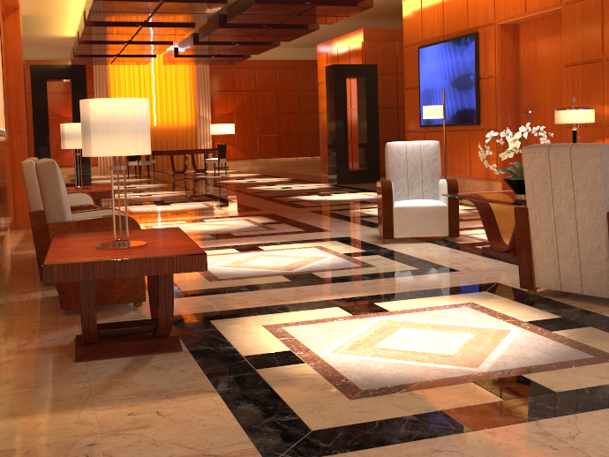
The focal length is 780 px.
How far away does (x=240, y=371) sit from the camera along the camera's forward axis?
11.8 ft

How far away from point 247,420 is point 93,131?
1611mm

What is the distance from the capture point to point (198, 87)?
26510 millimetres

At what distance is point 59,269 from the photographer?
3.45m

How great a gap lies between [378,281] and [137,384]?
8.23ft

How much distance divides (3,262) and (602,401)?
5.60 m

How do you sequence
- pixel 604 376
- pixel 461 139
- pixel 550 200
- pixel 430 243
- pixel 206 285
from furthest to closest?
pixel 461 139 → pixel 430 243 → pixel 206 285 → pixel 550 200 → pixel 604 376

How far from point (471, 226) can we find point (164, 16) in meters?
7.87

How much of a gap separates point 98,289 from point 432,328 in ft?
6.79

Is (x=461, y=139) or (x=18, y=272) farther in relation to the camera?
(x=461, y=139)

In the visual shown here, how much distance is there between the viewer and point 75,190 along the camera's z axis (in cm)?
856

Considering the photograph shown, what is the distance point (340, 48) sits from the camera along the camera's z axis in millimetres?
19553

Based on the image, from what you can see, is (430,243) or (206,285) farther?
(430,243)

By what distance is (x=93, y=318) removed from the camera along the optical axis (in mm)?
3713

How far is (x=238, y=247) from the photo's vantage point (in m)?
7.57

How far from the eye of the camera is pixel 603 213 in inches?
177

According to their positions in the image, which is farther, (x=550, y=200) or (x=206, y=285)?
(x=206, y=285)

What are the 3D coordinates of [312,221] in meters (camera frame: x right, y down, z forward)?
(0.10, -0.08, 9.55)

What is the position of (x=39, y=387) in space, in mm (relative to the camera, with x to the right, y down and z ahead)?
(-1158, 693, 3459)

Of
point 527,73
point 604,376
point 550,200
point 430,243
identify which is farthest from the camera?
point 527,73

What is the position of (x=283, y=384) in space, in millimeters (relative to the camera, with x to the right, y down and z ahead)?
(-89, 666, 3399)

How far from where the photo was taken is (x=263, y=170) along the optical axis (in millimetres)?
23963

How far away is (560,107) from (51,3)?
11751 mm
